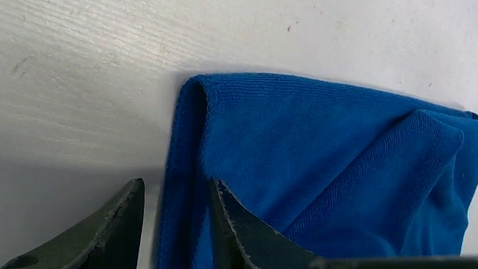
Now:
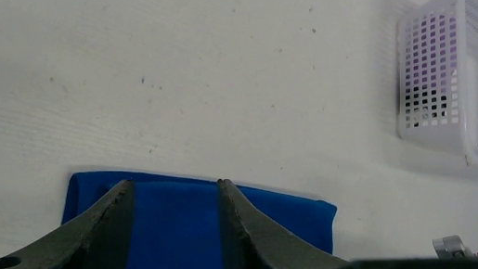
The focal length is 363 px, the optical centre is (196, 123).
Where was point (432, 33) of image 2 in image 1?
out of view
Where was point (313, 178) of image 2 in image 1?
[455, 104]
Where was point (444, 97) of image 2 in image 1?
out of view
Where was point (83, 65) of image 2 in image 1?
out of view
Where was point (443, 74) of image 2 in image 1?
out of view
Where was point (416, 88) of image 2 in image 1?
out of view
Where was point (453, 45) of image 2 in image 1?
out of view
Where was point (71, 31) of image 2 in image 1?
out of view
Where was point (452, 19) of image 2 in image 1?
out of view
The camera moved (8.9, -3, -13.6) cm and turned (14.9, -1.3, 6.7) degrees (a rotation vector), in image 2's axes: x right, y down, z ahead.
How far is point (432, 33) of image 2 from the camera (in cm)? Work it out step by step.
In image 1: out of view, so can't triangulate
Estimated depth ~ 50.0 cm
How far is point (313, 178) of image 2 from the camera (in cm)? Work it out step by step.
In image 1: (455, 104)
Lens distortion: small
Without the rotation = (455, 104) rotated by (-14.9, 1.3, -6.7) degrees = (472, 168)
Shift in x = 472 - 313 = 159 px
Pixels from centre = 472 - 196 = 276 px
Depth = (focal length * move right - pixels from centre * move ahead) / shift = (363 * 8.9 - 276 * (-13.6)) / 159 = (3230.7 - (-3753.6)) / 159 = 6984.3 / 159 = 43.9 cm
